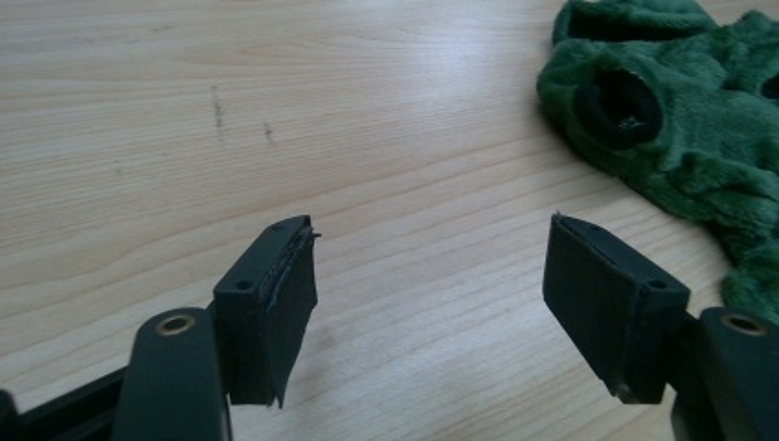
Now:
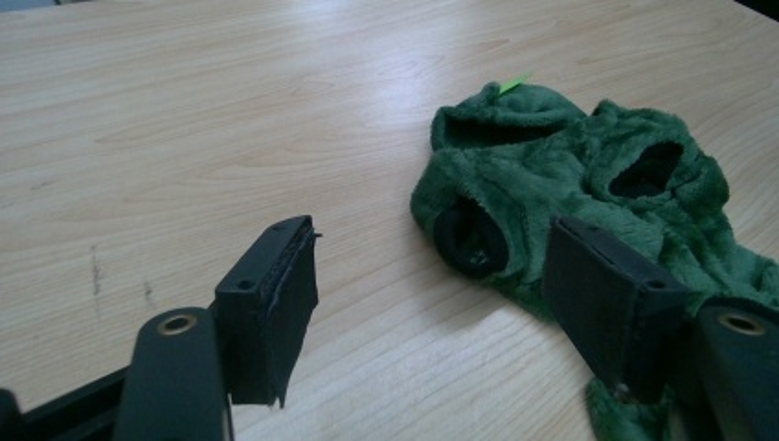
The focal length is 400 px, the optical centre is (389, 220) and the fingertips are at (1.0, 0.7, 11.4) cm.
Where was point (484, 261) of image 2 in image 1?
[635, 125]
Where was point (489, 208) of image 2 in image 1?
[643, 77]
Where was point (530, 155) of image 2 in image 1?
[665, 54]
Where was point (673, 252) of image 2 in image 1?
out of view
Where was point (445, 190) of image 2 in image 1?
[583, 67]
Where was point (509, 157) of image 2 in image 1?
[645, 53]
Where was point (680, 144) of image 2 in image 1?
out of view
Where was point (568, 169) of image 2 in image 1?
[708, 72]
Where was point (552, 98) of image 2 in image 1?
[690, 2]
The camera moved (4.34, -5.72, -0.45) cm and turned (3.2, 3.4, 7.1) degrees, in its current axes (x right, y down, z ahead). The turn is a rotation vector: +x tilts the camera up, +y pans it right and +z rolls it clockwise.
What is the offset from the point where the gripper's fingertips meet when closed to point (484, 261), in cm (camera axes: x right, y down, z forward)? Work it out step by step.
Match in image 1: (635, 125)
Lens distortion: small
Corrected for the turn = (635, 125) rotated by (-3.2, -3.4, -7.1) degrees = (589, 124)
Shift in y = 124 - 261 = -137 px
Pixels from centre = 124 - 220 = -96 px
Depth = (focal length · move down - pixels from centre · move ahead) / shift = (400 · (-5.72) - (-96) · (-0.45)) / (-137) = (-2288 - 43.2) / (-137) = -2331.2 / (-137) = 17.0 cm
Right of the camera = (x - centre x) · depth / focal length = (484 - 389) · 17.0 / 400 = 4.0 cm
Down from the camera = (y - centre y) · depth / focal length = (261 - 220) · 17.0 / 400 = 1.7 cm
From the fingertips = (right, down, depth) - fingertips = (4.0, 1.7, 17.0) - (1.0, 0.7, 11.4) = (3.0, 1.0, 5.6) cm
Between the fingers? no
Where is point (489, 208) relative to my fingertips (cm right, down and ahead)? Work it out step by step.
Match in image 1: (643, 77)
Lens distortion: small
Corrected for the turn = (643, 77) rotated by (-3.2, -3.4, -7.1) degrees = (589, 79)
Shift in y = 79 - 208 = -129 px
Pixels from centre = 79 - 220 = -141 px
Depth = (focal length · move down - pixels from centre · move ahead) / shift = (400 · (-5.72) - (-141) · (-0.45)) / (-129) = (-2288 - 63.45) / (-129) = -2351.45 / (-129) = 18.2 cm
Right of the camera = (x - centre x) · depth / focal length = (489 - 389) · 18.2 / 400 = 4.5 cm
Down from the camera = (y - centre y) · depth / focal length = (208 - 220) · 18.2 / 400 = -0.5 cm
From the fingertips = (right, down, depth) - fingertips = (4.5, -0.5, 18.2) - (1.0, 0.7, 11.4) = (3.5, -1.2, 6.8) cm
Between the fingers? no
